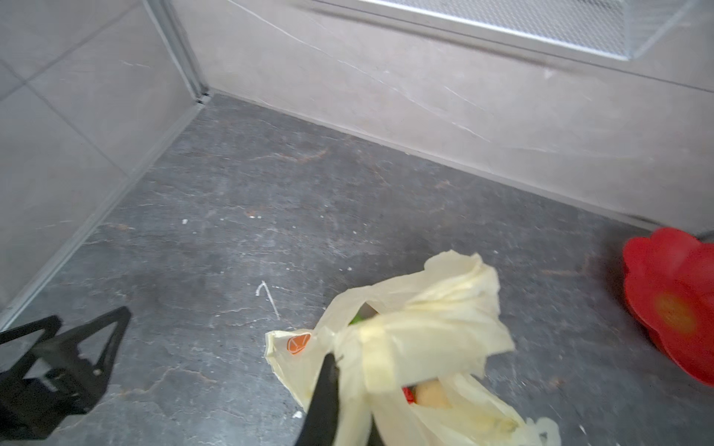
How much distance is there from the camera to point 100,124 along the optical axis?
0.504 meters

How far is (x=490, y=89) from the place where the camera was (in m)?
0.434

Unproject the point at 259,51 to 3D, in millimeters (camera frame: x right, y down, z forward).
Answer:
(-180, -345, 536)

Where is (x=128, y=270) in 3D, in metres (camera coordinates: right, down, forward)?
(-0.374, 0.079, 0.435)

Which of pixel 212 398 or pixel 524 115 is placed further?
pixel 524 115

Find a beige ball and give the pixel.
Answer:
(433, 394)

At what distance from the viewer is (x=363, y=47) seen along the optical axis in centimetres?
45.4

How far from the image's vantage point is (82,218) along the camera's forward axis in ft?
1.700

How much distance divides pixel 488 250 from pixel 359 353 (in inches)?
18.61

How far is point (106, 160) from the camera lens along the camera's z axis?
0.534 meters

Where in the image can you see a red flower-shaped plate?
[672, 301]

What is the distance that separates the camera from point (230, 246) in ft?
1.503

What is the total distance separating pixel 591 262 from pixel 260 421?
627 mm

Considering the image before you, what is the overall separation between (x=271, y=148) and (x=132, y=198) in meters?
0.291

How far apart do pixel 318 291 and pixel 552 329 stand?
397 millimetres

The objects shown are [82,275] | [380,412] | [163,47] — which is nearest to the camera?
[380,412]

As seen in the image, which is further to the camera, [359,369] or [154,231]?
[154,231]

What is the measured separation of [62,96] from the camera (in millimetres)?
438

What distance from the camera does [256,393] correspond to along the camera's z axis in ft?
1.192
